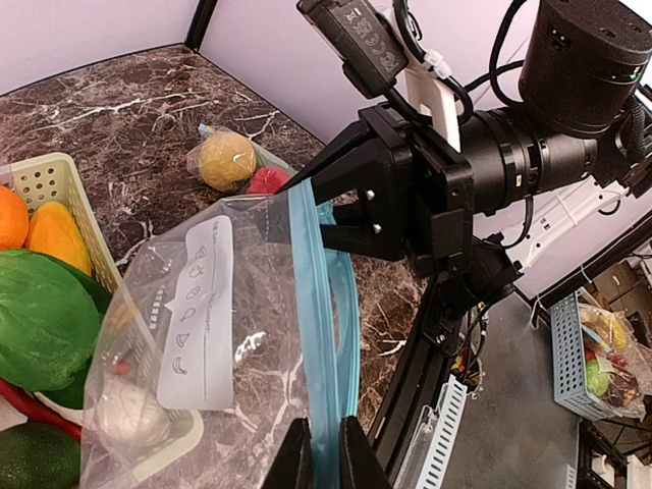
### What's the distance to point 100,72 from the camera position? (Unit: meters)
0.480 m

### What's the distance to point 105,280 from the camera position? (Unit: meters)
0.263 m

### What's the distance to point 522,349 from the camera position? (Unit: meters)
0.578 m

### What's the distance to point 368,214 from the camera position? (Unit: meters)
0.175 m

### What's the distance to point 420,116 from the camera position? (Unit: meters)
0.158 m

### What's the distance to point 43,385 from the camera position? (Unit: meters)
0.157 m

